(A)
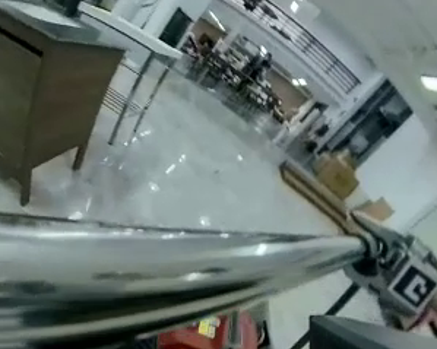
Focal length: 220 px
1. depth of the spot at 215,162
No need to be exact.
2.5 metres
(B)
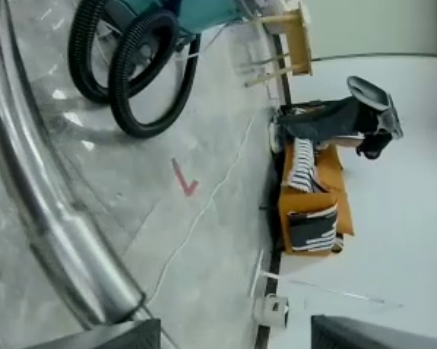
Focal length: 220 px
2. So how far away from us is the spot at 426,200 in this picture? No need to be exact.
1.7 metres
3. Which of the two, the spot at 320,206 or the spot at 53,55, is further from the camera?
The spot at 320,206
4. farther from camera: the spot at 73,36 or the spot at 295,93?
The spot at 295,93
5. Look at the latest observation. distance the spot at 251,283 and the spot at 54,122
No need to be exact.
1.3 metres
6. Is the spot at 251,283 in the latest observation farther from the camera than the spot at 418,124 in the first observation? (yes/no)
No
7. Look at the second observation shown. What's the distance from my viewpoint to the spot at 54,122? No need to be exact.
0.4 metres
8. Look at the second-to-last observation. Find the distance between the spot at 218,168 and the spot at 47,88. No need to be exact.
1.9 metres
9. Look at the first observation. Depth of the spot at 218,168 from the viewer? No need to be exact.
2.4 metres
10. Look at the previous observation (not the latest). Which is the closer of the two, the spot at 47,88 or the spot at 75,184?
The spot at 47,88
